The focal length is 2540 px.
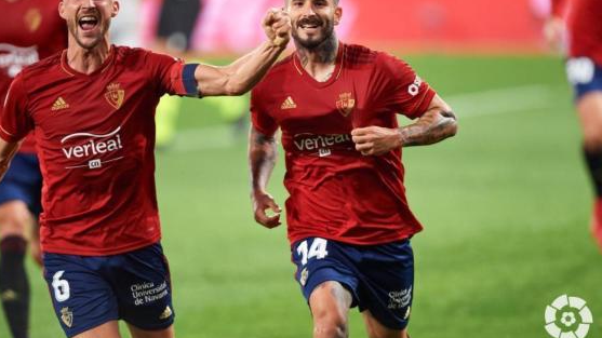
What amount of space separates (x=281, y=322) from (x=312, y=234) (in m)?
5.12

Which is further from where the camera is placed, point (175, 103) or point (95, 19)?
point (175, 103)

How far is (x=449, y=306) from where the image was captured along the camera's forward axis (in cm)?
1896

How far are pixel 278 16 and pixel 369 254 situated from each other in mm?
2165

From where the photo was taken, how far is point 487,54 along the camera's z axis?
54833mm

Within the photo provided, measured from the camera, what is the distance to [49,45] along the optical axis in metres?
16.6

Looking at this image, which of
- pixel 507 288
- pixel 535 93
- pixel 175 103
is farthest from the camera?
pixel 535 93

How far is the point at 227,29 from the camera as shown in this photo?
164 ft

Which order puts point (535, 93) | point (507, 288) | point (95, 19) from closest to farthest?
1. point (95, 19)
2. point (507, 288)
3. point (535, 93)

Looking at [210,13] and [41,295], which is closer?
[41,295]

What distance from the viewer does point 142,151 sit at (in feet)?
41.7

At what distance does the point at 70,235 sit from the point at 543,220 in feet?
43.5

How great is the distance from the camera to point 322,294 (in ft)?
40.9

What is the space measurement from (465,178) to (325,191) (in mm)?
17418

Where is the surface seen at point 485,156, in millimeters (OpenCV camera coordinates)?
(2468, -173, 33948)

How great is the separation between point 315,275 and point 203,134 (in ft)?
82.9

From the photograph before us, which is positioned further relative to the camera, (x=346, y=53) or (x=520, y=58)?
(x=520, y=58)

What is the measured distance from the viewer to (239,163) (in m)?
32.8

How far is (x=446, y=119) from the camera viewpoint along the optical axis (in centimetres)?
1306

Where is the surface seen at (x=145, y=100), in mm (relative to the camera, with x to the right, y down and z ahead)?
(-774, -338, 12630)

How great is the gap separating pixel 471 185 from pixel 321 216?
1651cm

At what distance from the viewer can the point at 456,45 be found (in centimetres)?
5458

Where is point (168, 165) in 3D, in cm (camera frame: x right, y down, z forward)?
(-169, -4, 3234)
